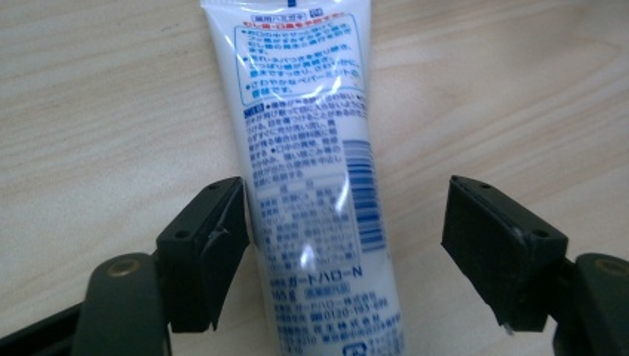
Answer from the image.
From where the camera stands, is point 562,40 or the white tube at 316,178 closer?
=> white tube at 316,178
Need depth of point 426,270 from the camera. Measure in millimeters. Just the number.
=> 126
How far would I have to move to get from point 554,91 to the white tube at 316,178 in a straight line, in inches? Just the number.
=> 4.6
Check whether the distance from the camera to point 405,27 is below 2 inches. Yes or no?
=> No.
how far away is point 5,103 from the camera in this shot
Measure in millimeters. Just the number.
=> 111
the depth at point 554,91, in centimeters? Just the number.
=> 13.7
